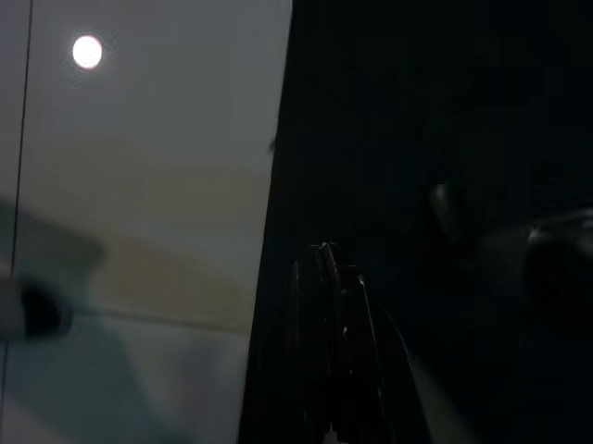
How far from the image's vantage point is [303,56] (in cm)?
69.9

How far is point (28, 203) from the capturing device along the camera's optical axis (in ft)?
2.119

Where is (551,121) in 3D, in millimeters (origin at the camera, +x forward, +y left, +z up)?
(835, -560, 222)

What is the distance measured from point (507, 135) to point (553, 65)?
8.01 inches

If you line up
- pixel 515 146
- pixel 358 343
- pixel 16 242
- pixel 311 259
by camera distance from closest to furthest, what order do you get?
pixel 358 343 < pixel 311 259 < pixel 16 242 < pixel 515 146

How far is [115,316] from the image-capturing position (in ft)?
2.143

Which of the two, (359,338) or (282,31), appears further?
(282,31)

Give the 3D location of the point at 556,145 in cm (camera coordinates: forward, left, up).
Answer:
(82.6, -56.4, 16.6)

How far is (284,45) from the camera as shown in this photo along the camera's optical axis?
0.687 m

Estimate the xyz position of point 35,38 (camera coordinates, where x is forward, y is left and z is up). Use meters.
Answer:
(0.644, 0.452, 0.314)

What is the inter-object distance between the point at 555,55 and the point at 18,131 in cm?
109.8

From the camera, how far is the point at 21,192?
0.646 metres

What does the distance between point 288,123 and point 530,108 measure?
0.555m

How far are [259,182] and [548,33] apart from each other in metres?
0.741

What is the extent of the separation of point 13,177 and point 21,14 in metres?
0.276

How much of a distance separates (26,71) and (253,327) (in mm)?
590

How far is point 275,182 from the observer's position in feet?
2.272

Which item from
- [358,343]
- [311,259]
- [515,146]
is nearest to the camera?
[358,343]

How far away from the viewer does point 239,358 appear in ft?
2.242

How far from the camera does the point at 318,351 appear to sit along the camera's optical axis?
0.232 feet

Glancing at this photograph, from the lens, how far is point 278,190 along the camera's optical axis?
69.4cm

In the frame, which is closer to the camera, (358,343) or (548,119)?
(358,343)
